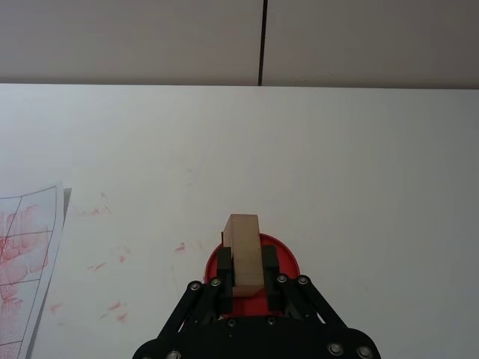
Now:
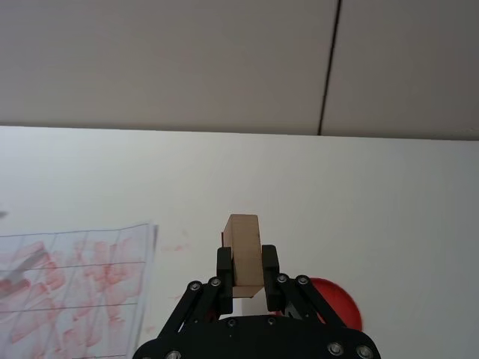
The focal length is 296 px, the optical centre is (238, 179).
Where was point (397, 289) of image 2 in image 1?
[337, 240]
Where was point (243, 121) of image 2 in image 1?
[174, 71]
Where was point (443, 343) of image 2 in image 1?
[380, 289]
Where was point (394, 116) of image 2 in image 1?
[335, 62]
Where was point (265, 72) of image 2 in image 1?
[193, 9]
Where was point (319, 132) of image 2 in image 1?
[259, 82]
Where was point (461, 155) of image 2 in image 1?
[400, 103]
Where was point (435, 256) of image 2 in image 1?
[375, 204]
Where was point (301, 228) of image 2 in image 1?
[236, 183]
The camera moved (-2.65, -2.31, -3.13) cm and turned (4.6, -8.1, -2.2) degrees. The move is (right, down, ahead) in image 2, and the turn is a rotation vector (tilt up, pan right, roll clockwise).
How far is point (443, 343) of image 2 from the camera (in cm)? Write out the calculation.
Match in image 1: (380, 289)
Lens distortion: small
With the camera's turn undone = (380, 289) rotated by (-4.6, 8.1, 2.2) degrees = (437, 335)
Shift in y = 335 − 343 = -8 px, too small to triangulate
Depth ≈ 21.6 cm
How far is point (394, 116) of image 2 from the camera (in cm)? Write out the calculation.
Match in image 1: (335, 62)
Lens distortion: small
With the camera's turn undone = (335, 62) rotated by (-4.6, 8.1, 2.2) degrees = (385, 87)
Shift in y = 87 − 116 = -29 px
Pixels from centre = 87 − 179 = -92 px
Depth = (focal length × move down − pixels from centre × move ahead) / shift = (296 × (-2.31) − (-92) × (-3.13)) / (-29) = (-683.76 − 287.96) / (-29) = -971.72 / (-29) = 33.5 cm
